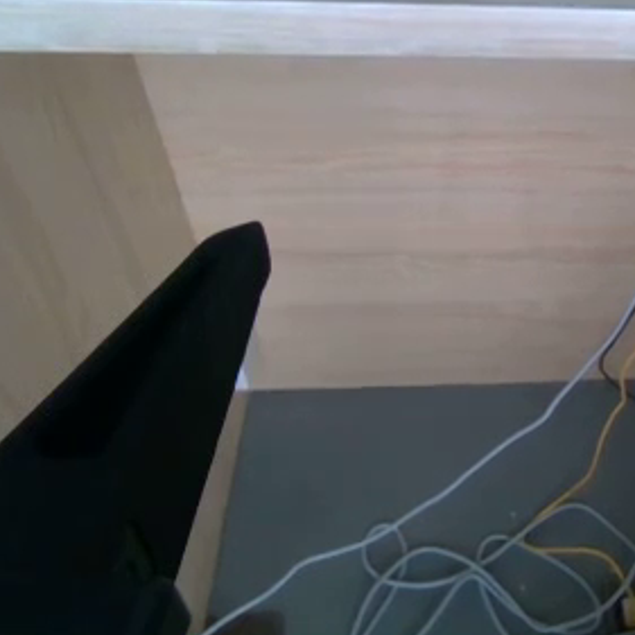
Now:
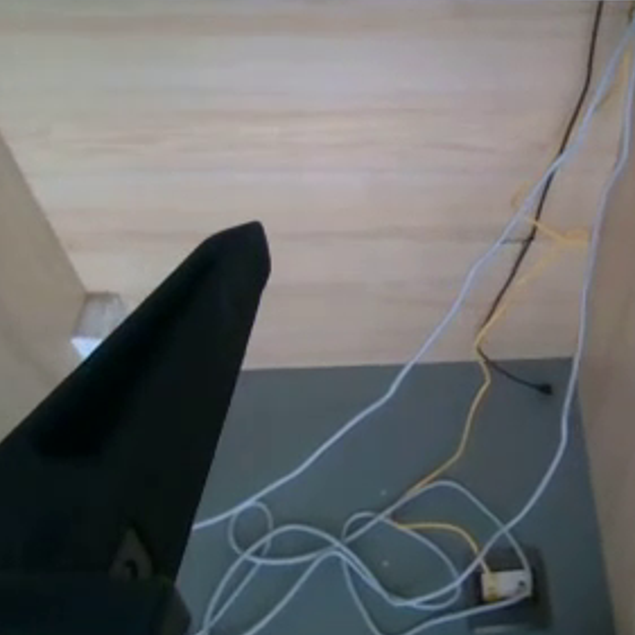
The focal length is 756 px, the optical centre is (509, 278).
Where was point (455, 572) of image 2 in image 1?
[596, 599]
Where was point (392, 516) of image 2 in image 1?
[525, 539]
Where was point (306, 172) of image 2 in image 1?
[465, 194]
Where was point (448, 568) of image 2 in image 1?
[588, 594]
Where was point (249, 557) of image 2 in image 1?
[387, 580]
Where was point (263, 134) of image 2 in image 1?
[431, 155]
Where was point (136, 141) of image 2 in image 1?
[302, 161]
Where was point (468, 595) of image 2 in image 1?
[610, 621]
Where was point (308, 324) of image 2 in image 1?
[434, 343]
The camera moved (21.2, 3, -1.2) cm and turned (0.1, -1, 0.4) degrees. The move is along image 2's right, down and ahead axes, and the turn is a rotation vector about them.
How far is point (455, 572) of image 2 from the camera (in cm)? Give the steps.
In image 1: (596, 599)
Lens distortion: small
Corrected for the turn = (596, 599) rotated by (-0.1, 1, -0.4) degrees = (612, 601)
Parallax in x = 612 - 455 = 157 px
Pixels from centre = 612 - 509 = 103 px
Depth = (focal length * move right - pixels from centre * move ahead) / parallax = (756 * 21.2 - 103 * (-1.2)) / 157 = (16027.2 - (-123.6)) / 157 = 16150.8 / 157 = 102.9 cm
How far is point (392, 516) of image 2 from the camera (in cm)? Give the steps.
In image 1: (525, 539)
Lens distortion: small
Corrected for the turn = (525, 539) rotated by (-0.1, 1, -0.4) degrees = (540, 540)
Parallax in x = 540 - 392 = 148 px
Pixels from centre = 540 - 509 = 31 px
Depth = (focal length * move right - pixels from centre * move ahead) / parallax = (756 * 21.2 - 31 * (-1.2)) / 148 = (16027.2 - (-37.2)) / 148 = 16064.4 / 148 = 108.5 cm
